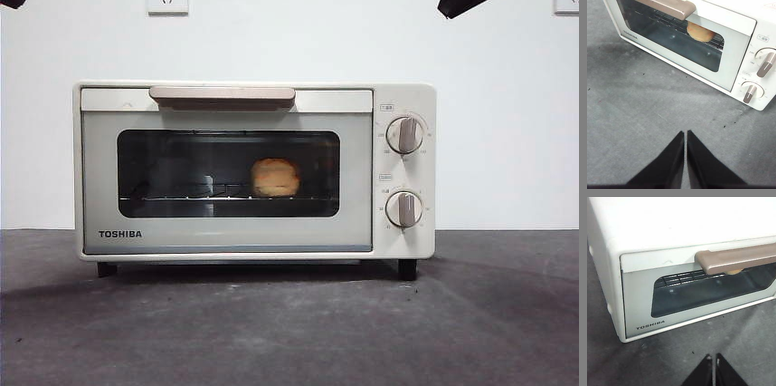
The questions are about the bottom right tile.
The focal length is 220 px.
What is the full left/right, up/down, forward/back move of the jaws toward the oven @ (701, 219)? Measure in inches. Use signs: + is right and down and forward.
(-0.5, -3.0, 5.7)
